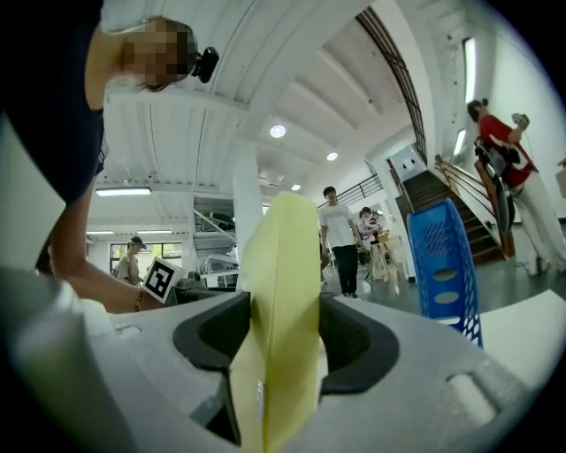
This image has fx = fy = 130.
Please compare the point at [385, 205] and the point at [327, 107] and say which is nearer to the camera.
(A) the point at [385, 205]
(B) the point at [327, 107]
(B) the point at [327, 107]

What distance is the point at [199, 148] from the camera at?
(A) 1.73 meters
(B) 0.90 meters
(A) 1.73 meters

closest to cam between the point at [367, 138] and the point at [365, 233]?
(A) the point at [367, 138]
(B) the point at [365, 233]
(B) the point at [365, 233]

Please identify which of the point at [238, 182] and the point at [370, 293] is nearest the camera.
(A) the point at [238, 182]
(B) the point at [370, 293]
(A) the point at [238, 182]

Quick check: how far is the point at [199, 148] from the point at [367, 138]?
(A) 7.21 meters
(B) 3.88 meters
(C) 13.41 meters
(A) 7.21 meters

